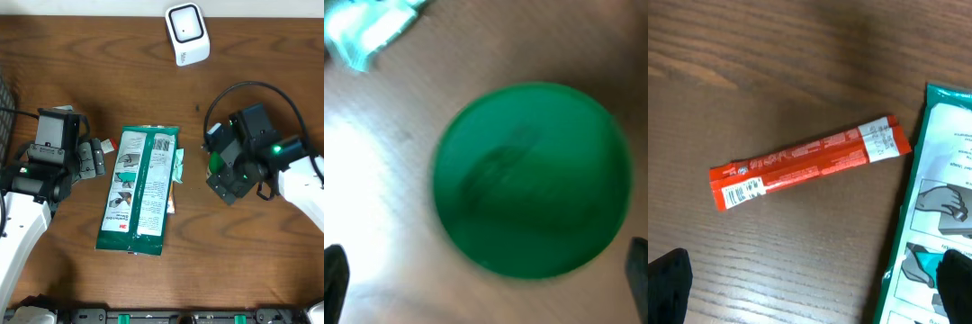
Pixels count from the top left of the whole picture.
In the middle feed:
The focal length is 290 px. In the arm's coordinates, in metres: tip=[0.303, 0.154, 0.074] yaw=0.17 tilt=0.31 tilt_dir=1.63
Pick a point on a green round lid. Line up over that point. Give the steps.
Green round lid: at (531, 180)
Where the gripper would land: (479, 253)
Gap right in the picture ≈ 0.018 m
Gap up in the picture ≈ 0.026 m
Picture right, in the arm's axes = (cos(yaw), sin(yaw)) = (cos(0.17), sin(0.17)) = (0.986, 0.169)
Picture up, in the arm's axes = (-sin(yaw), cos(yaw)) = (-0.169, 0.986)
Move = gap right × picture right + gap up × picture up = 0.018 × (0.986, 0.169) + 0.026 × (-0.169, 0.986) = (0.013, 0.029) m
Goal = tip + move = (0.303, 0.154) + (0.013, 0.029) = (0.316, 0.183) m
Length of the move = √(0.013² + 0.029²) = 0.032 m
Already lined up (within 0.02 m)? 0.032 ≥ 0.02, so no
